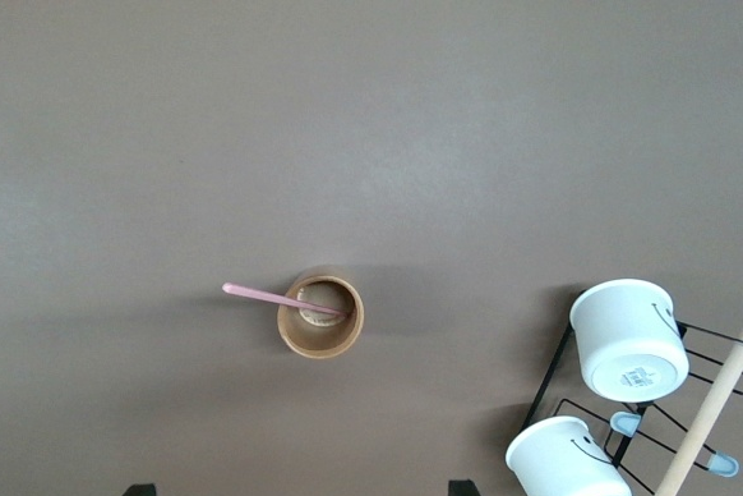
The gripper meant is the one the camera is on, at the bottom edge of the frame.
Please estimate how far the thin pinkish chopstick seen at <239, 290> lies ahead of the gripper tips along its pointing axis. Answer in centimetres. 23.0
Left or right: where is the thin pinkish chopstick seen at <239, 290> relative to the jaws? left
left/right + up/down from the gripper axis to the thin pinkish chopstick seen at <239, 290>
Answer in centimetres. left: 6.4, then up: 4.8
